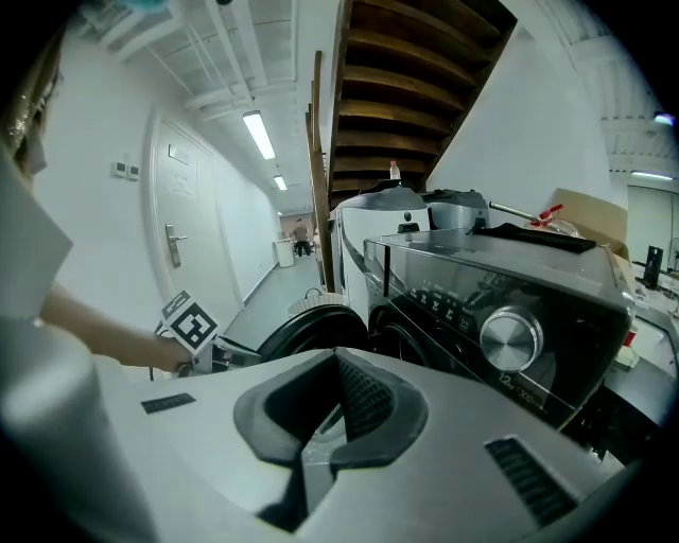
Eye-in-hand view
Using depth, how far is the spot at pixel (x=261, y=230) from the spot at pixel (x=430, y=162) in feet? No need to be exact. Digits only.
11
How far from the camera would you say the spot at pixel (x=208, y=191) is in feet? No need to be exact. Digits only.
5
checking depth order, the spot at pixel (x=430, y=162) or the spot at pixel (x=410, y=260) nearer the camera?
spot at pixel (x=410, y=260)
Measure the straight-line distance from the spot at pixel (x=382, y=302) to the spot at pixel (x=208, y=191). Use feet. No need to be exact. Digits only.
7
